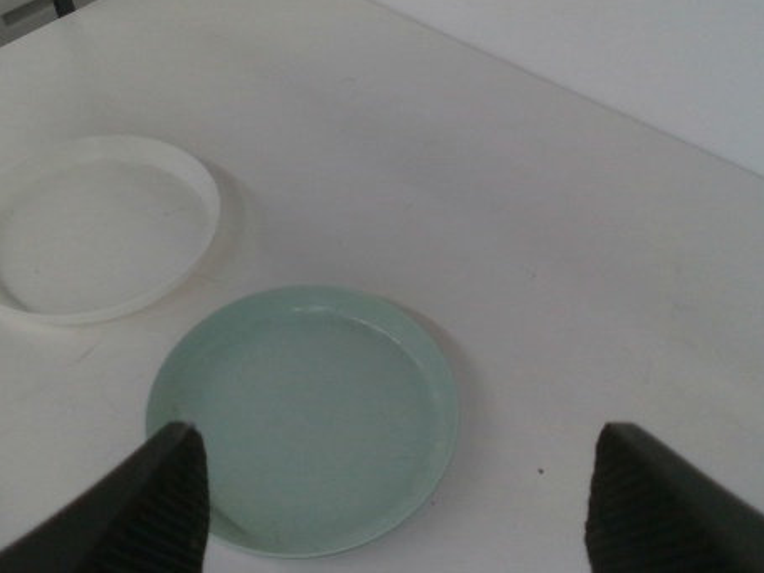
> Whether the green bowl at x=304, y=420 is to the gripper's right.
no
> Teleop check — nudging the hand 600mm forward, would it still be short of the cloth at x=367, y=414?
no cloth in this image
